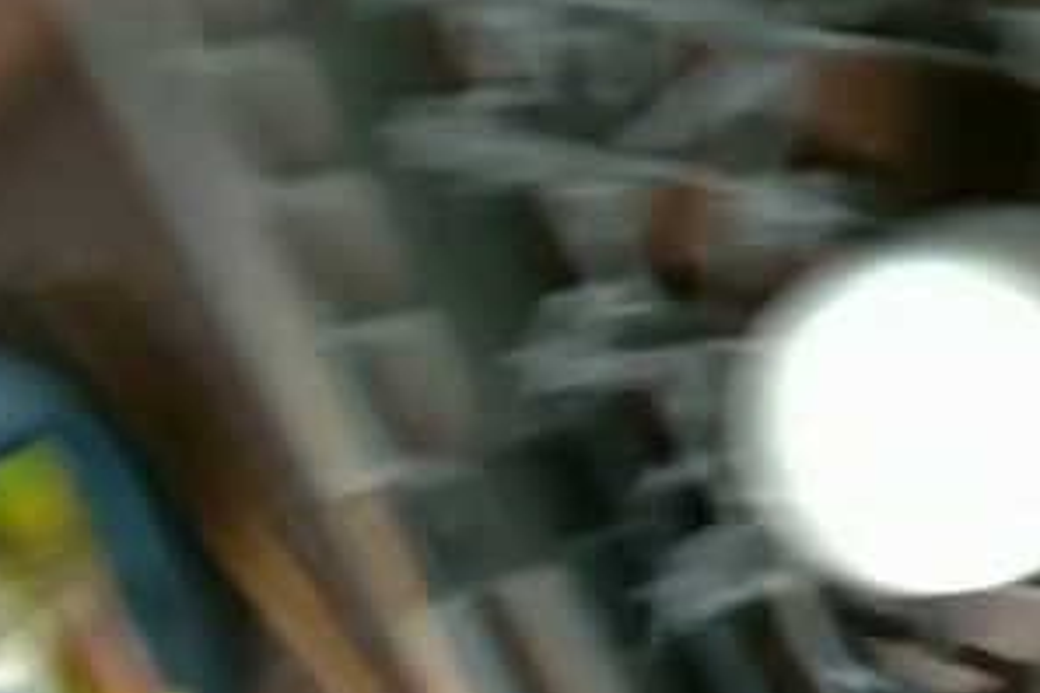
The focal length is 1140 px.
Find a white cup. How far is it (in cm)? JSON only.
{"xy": [950, 418], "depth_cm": 18.4}
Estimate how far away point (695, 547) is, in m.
0.308
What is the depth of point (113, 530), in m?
0.421
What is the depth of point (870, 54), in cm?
26.6
